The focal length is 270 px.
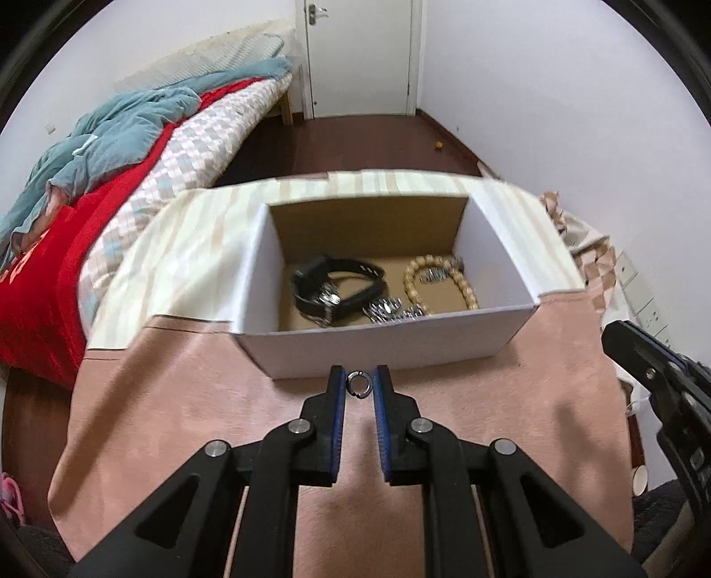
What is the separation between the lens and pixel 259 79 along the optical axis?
1.033 meters

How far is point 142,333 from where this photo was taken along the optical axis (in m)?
0.177

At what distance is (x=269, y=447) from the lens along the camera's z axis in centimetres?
6.6

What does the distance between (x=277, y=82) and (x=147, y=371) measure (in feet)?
5.271

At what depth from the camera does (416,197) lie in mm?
207

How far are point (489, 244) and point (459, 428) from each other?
0.138 meters

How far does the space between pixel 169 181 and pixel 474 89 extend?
1.488 metres

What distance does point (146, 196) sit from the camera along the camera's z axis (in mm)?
332

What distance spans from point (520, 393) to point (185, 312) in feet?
0.935

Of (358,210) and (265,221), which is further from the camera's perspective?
(358,210)

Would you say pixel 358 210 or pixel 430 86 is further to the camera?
pixel 430 86

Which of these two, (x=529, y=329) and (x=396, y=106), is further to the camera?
(x=396, y=106)

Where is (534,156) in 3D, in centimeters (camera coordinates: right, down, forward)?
(70.7, -58.0, 80.4)

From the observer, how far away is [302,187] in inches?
12.93

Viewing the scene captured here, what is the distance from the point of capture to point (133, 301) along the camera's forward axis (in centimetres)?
22.6

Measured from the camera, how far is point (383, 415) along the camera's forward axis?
0.293 ft

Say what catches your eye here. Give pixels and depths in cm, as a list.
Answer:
- white box [381,346]: 15.5 cm

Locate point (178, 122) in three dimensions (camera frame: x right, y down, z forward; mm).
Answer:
(-520, -519, 532)
